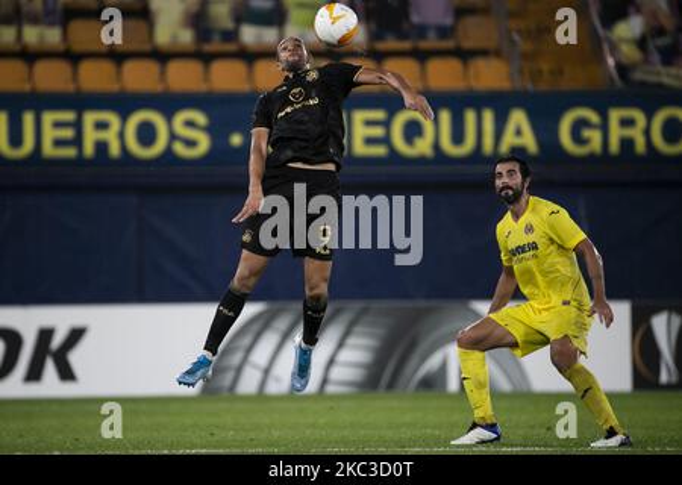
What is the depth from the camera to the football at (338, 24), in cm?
958.6
